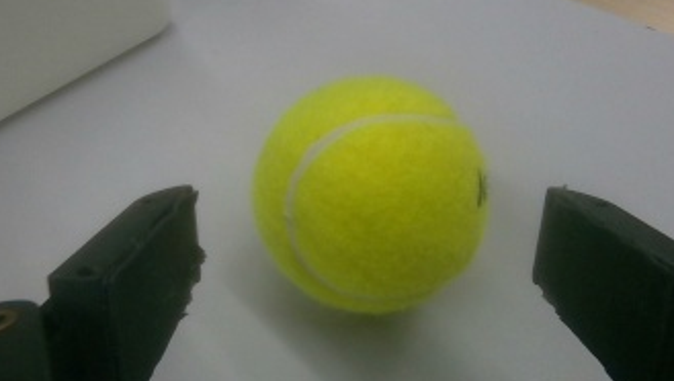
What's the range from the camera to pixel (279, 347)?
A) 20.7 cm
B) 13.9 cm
B
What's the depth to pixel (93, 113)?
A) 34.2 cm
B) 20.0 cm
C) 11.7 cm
B
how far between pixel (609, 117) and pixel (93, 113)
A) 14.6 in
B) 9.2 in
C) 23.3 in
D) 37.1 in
B
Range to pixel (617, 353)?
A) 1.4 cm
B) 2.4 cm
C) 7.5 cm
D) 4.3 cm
C
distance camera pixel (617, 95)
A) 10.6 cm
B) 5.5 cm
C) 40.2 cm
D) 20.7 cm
D
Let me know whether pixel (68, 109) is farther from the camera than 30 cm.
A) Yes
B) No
B
